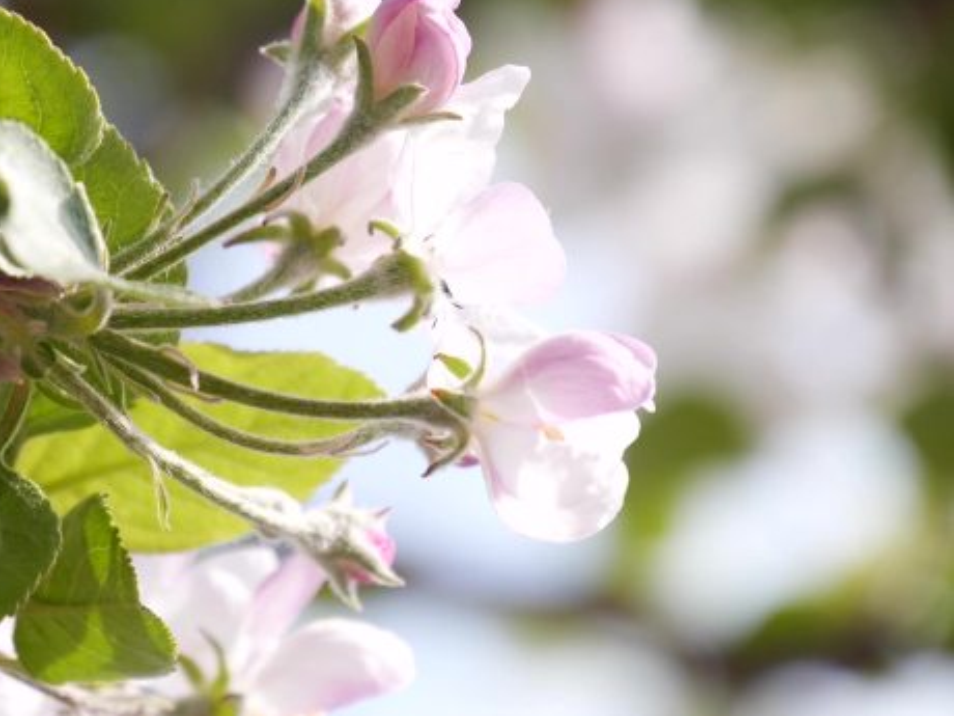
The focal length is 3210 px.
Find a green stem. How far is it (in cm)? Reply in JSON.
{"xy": [266, 399], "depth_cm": 38.3}
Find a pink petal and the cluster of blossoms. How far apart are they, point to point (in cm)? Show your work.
Pink petal: at (558, 476), depth ≈ 40.3 cm
Cluster of blossoms: at (469, 262), depth ≈ 40.7 cm
Gap across the image ≈ 2.9 cm
Depth gap = 40.7 - 40.3 = 0.4 cm
Straight-line distance = √(gap across the image² + depth gap²) = √(2.9² + 0.4²) = 2.9 cm
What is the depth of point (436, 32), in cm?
40.0
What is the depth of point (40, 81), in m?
0.396
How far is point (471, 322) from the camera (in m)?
0.412
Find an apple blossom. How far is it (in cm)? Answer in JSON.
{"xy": [556, 428], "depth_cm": 40.5}
